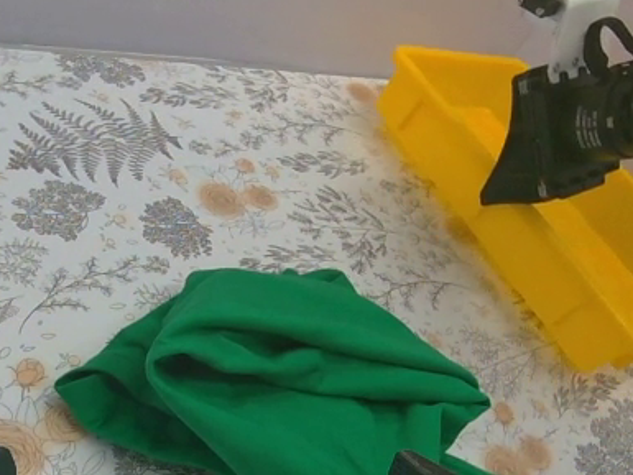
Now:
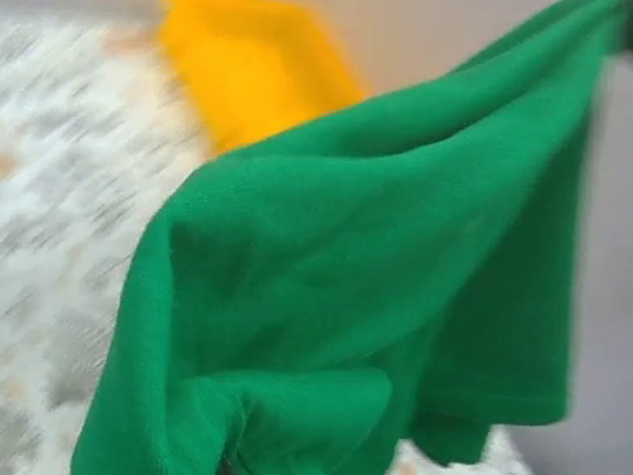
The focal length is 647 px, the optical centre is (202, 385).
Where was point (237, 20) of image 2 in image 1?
[480, 70]
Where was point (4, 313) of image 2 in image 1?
hidden
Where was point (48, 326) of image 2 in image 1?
hidden
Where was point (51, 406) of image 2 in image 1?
hidden
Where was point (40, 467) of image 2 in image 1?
out of view
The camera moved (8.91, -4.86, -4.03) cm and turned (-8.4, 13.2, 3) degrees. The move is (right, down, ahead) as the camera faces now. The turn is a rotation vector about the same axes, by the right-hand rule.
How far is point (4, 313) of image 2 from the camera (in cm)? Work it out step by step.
Match in image 1: hidden, so can't triangulate
Estimated depth ~ 50.3 cm
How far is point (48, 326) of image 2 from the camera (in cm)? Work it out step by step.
Match in image 1: hidden, so can't triangulate
Estimated depth ~ 51.8 cm
